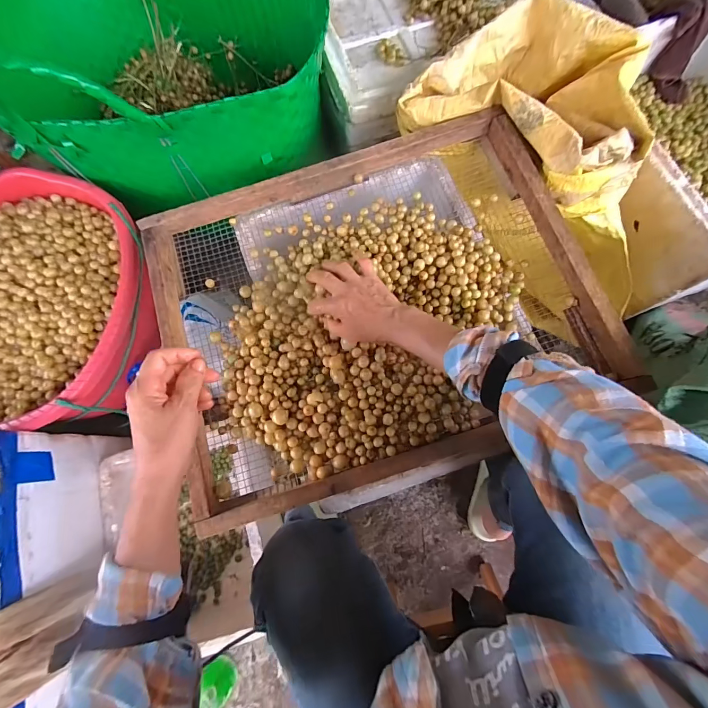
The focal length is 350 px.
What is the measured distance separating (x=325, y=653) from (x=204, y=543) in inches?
19.75

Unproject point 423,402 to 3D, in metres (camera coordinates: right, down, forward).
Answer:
(0.087, 0.061, 0.438)

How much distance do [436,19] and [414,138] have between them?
383mm

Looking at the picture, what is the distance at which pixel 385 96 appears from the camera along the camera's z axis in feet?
2.125

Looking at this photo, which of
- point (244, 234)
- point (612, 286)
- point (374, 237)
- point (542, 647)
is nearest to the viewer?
point (542, 647)

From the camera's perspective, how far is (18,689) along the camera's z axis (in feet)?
1.284

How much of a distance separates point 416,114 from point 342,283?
1.066 feet

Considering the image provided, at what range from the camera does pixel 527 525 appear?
0.380m

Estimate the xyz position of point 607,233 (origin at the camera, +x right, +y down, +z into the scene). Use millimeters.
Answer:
(411, -195, 561)

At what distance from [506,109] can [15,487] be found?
0.868 meters

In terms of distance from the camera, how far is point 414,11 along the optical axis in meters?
0.696

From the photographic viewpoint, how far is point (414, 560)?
0.698 m

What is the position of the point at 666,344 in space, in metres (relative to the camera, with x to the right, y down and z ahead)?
(0.614, -0.019, 0.681)

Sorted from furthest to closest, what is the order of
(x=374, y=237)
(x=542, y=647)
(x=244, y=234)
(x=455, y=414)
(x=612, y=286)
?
(x=612, y=286) → (x=244, y=234) → (x=374, y=237) → (x=455, y=414) → (x=542, y=647)

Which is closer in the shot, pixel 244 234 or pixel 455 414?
pixel 455 414

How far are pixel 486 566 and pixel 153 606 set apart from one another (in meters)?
0.626

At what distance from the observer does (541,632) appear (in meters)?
0.242

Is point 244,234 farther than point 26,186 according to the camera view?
No

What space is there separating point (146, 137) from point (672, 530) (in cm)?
74.5

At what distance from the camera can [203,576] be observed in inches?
26.92

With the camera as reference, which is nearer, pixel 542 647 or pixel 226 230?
pixel 542 647

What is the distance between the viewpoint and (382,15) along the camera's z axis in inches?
27.92

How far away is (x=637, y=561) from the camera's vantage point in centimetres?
21.9
